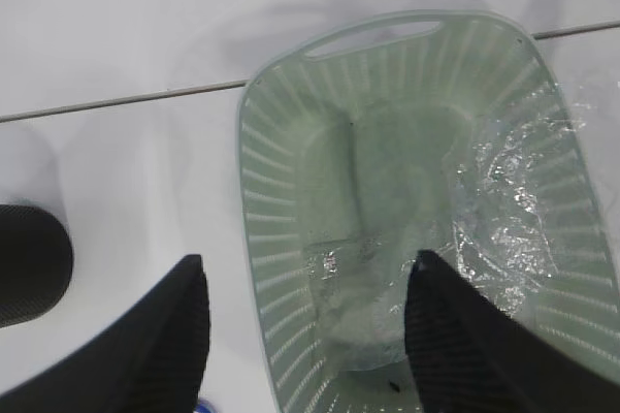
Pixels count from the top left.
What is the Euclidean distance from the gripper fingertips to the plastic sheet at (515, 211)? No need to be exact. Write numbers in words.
two hundred nine millimetres
